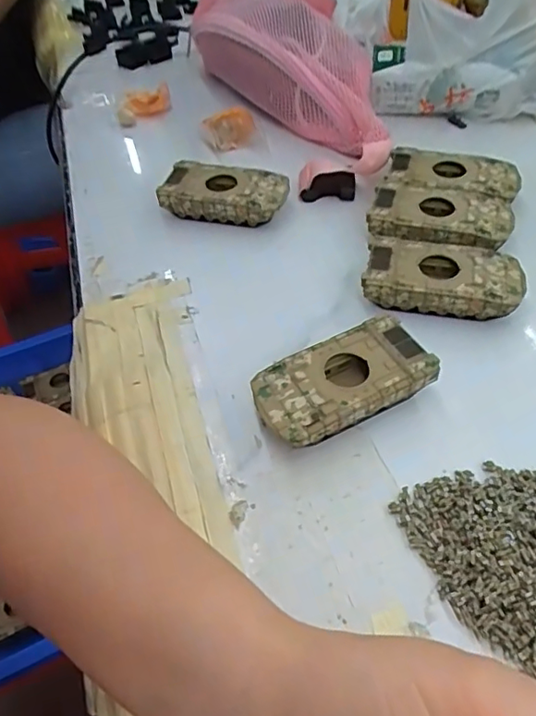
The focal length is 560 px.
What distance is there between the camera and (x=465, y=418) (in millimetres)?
321

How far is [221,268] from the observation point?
414 millimetres

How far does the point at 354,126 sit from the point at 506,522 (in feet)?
1.14

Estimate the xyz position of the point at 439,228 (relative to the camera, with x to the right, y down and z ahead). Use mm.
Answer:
(118, -89, 387)

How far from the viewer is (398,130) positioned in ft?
1.80

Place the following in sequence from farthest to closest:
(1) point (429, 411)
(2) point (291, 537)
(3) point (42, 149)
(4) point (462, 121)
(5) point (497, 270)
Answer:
(3) point (42, 149) → (4) point (462, 121) → (5) point (497, 270) → (1) point (429, 411) → (2) point (291, 537)

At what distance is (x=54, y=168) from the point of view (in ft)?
2.83

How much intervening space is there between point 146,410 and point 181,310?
0.09 metres

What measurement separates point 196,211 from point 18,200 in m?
0.62

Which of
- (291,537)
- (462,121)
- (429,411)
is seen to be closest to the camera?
(291,537)

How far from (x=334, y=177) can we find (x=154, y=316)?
0.18 metres

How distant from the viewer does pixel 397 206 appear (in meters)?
0.40

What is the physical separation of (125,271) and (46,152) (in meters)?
0.55

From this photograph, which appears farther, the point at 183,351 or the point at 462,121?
the point at 462,121

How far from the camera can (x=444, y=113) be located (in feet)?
1.71

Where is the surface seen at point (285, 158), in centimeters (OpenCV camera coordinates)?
(1.5, -18.0, 50.8)

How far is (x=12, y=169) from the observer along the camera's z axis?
872mm

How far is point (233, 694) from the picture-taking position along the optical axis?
15.2cm

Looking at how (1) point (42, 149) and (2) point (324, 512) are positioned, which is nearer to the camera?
(2) point (324, 512)

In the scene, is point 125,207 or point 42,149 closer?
point 125,207

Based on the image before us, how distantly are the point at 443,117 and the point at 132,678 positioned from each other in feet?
1.71

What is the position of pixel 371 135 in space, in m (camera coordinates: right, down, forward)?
(0.086, -0.185, 0.467)

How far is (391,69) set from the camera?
1.654 feet
